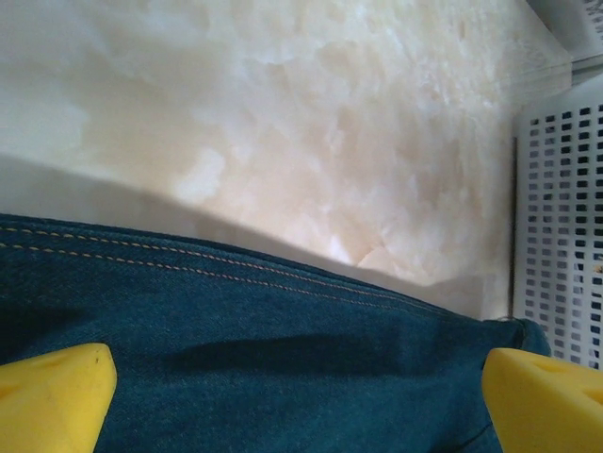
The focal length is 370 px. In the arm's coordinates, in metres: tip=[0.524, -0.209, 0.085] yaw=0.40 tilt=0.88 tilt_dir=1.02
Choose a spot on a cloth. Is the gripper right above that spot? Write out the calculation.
Cloth: pixel (246, 351)
Spot straight below the gripper: (192, 325)
Gap right in the picture ~ 0.022 m
Gap up in the picture ~ -0.014 m
Picture right, in the arm's axes = (cos(yaw), sin(yaw)) = (cos(0.40), sin(0.40)) = (0.921, 0.389)
Picture up, in the arm's axes = (-sin(yaw), cos(yaw)) = (-0.389, 0.921)
Move = gap right * picture right + gap up * picture up = 0.022 * (0.921, 0.389) + (-0.014) * (-0.389, 0.921) = (0.026, -0.004) m
New position = tip + move = (0.524, -0.209) + (0.026, -0.004) = (0.550, -0.213) m
Distance to move = sqrt(0.026**2 + (-0.004)**2) = 0.026 m
Lined up (within 0.02 m)? 0.026 >= 0.02, so no
